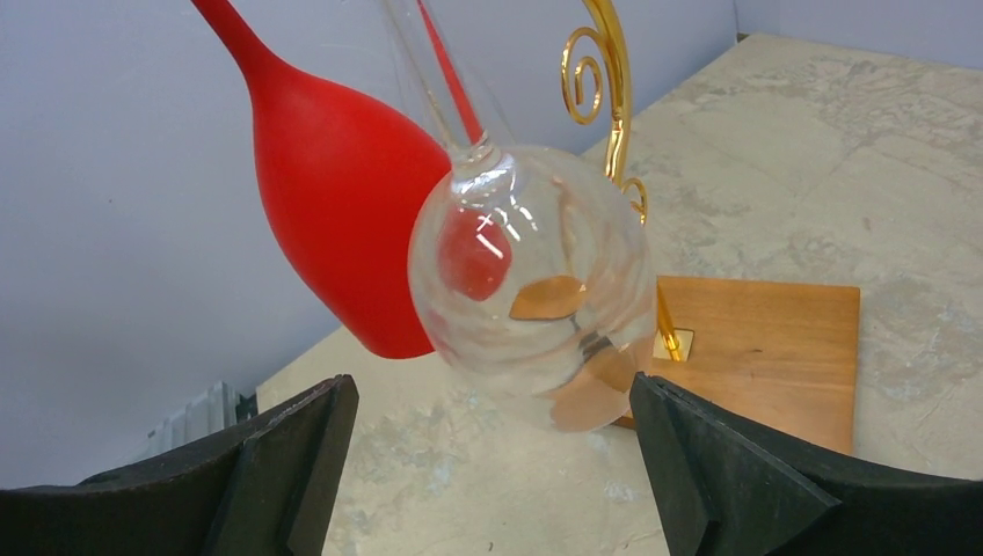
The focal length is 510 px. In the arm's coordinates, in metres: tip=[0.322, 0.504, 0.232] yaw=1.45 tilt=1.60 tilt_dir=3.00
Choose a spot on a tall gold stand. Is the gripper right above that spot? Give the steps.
Tall gold stand: pixel (759, 353)
Going straight down, the gripper lands: below the image
Error right in the image: about 0.099 m
Error up in the image: about 0.105 m
Image right, in the arm's axes = (cos(yaw), sin(yaw)) = (cos(1.45), sin(1.45)) = (0.121, 0.993)
Image up, in the arm's axes = (-sin(yaw), cos(yaw)) = (-0.993, 0.121)
Move = error right * image right + error up * image up = 0.099 * (0.121, 0.993) + 0.105 * (-0.993, 0.121) = (-0.092, 0.111) m
Goal = tip + move = (0.322, 0.504) + (-0.092, 0.111) = (0.230, 0.615) m
Distance to move = sqrt((-0.092)^2 + 0.111^2) = 0.144 m
Lined up (within 0.02 m)? 0.144 >= 0.02, so no
